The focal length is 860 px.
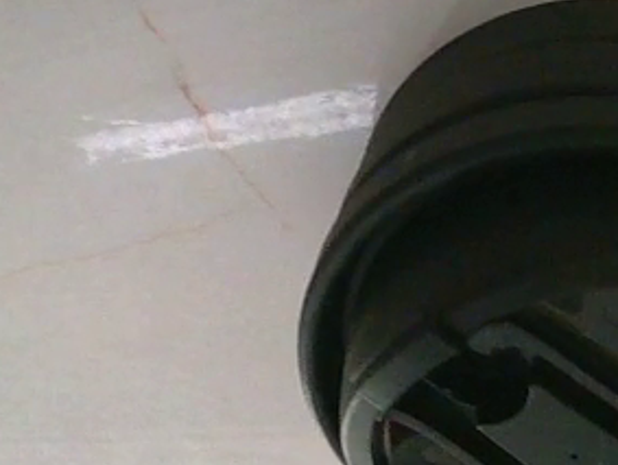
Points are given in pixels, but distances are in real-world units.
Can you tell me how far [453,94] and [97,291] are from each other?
0.103 m

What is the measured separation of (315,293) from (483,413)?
3.2 cm

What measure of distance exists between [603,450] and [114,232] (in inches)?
4.39

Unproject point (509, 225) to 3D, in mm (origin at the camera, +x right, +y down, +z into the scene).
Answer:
(27, -1, 115)

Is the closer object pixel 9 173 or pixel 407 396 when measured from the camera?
pixel 407 396

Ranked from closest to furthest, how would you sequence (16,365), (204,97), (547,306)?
(547,306)
(204,97)
(16,365)

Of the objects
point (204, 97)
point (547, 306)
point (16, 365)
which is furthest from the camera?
point (16, 365)

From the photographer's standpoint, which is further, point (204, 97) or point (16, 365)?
point (16, 365)

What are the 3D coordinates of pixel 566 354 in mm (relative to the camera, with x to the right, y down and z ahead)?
(36, 17, 117)

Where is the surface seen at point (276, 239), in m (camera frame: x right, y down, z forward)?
(-0.006, 0.001, 0.181)

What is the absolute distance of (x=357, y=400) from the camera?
129 mm

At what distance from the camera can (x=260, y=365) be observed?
20.3cm

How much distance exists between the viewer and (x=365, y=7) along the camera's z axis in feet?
0.487

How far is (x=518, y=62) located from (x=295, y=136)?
1.98 inches

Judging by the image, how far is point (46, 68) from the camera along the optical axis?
17.0 centimetres

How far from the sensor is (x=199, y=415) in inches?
8.53

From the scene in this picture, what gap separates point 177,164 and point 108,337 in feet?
0.176

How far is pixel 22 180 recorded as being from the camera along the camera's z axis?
0.186m

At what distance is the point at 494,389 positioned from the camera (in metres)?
0.123

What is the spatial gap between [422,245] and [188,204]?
0.070 meters

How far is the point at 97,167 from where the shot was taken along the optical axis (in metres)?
0.180

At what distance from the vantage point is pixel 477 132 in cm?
12.3

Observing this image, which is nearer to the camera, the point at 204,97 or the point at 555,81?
the point at 555,81
